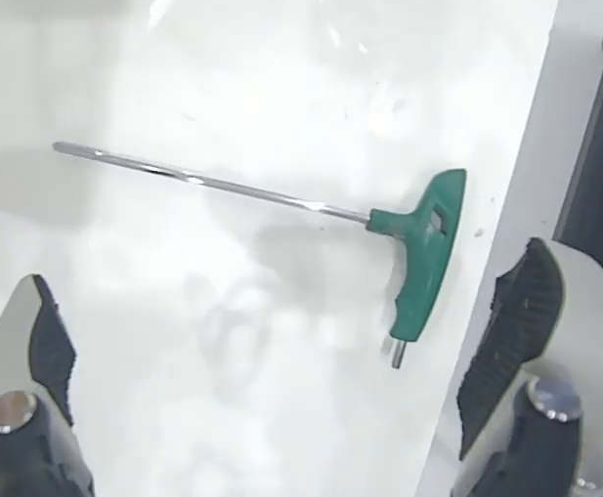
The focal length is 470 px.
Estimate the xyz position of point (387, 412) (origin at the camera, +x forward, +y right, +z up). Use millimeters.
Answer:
(225, 40, -79)

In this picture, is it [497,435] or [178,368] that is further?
[178,368]

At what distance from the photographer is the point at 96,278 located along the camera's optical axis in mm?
226

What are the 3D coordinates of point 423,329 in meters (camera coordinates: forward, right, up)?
(0.206, 0.052, -0.036)

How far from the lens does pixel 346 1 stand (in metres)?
0.201

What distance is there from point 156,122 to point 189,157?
2.2 centimetres

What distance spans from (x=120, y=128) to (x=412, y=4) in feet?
0.468

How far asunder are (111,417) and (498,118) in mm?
236

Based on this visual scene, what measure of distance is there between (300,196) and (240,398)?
0.340 feet

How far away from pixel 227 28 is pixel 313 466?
213mm

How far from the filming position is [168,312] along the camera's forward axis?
22.6cm

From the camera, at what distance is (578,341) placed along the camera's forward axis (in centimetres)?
8.0

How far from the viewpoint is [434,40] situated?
0.200 m

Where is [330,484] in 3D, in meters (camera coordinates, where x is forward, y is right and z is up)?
(0.233, 0.013, -0.119)

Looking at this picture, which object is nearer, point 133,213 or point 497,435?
point 497,435

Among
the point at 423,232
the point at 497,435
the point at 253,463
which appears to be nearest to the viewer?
the point at 497,435

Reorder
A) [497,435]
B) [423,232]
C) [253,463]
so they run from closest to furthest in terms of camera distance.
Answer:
[497,435], [423,232], [253,463]

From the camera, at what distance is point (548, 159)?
0.770 metres

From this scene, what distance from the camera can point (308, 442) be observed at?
0.231m

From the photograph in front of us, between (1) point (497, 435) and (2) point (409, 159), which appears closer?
(1) point (497, 435)

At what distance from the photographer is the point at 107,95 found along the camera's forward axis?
0.213 metres

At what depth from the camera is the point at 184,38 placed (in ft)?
0.681

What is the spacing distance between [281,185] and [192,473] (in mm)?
155
